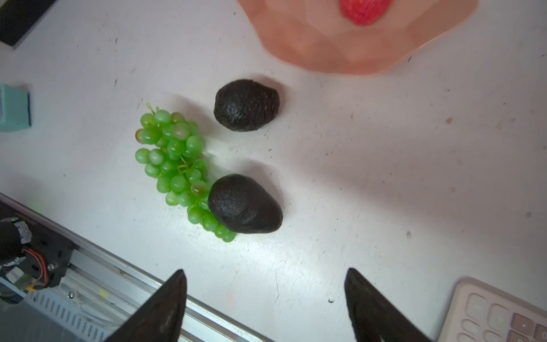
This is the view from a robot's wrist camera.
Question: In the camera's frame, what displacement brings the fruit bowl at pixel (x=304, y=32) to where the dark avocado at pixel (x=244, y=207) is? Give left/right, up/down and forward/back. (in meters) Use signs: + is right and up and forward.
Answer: (-0.07, -0.20, -0.05)

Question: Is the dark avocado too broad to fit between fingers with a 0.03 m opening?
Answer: yep

